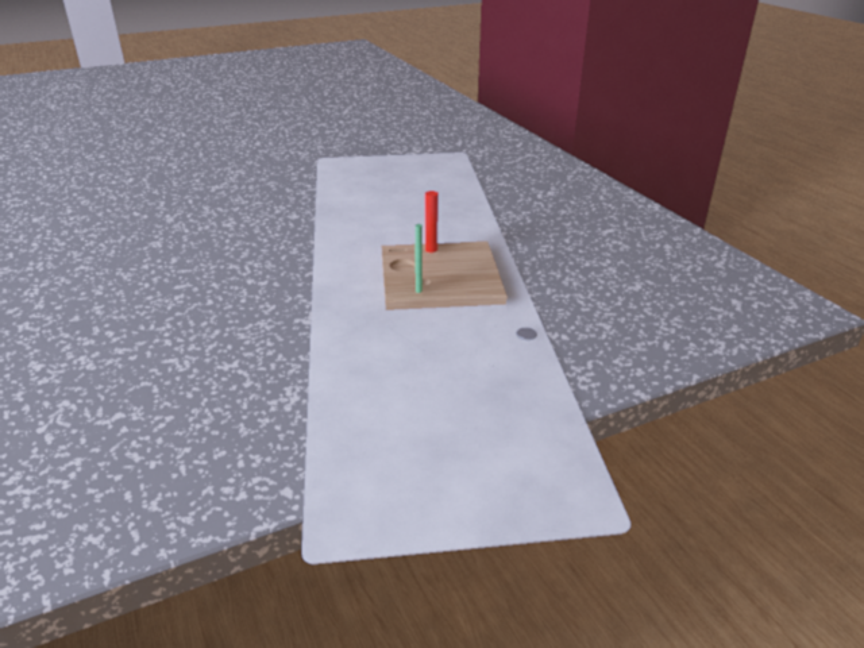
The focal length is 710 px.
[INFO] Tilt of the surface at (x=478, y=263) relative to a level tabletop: 0 deg
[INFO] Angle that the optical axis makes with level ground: 34 deg
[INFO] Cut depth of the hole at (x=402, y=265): 0.5 cm
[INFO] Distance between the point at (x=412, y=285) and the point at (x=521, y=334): 11.8 cm
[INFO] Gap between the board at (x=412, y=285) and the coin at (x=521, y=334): 4.2 cm
